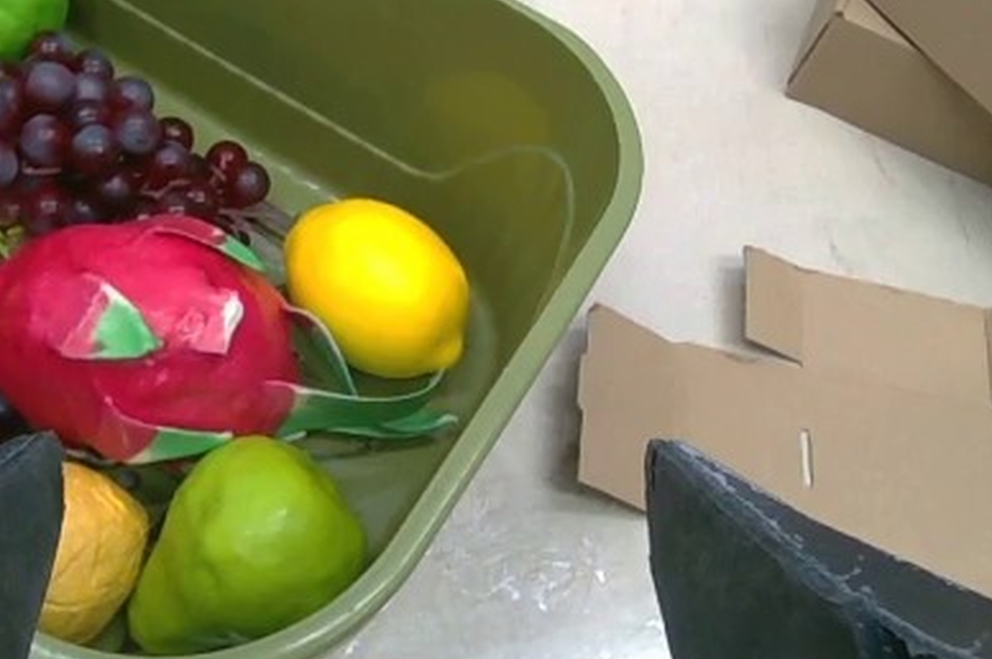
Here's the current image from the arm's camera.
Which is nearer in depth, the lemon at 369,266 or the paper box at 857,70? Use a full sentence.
When the lemon at 369,266 and the paper box at 857,70 are compared by distance to the camera, the closer is the lemon.
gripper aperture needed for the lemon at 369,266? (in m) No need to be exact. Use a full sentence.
The real-world width of the lemon at 369,266 is close to 0.06 meters.
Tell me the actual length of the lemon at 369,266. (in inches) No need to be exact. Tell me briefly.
End to end, the lemon at 369,266 spans about 3 inches.
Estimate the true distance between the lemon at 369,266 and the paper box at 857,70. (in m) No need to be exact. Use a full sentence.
The segment joining the lemon at 369,266 and the paper box at 857,70 has a length of 0.35 meters.
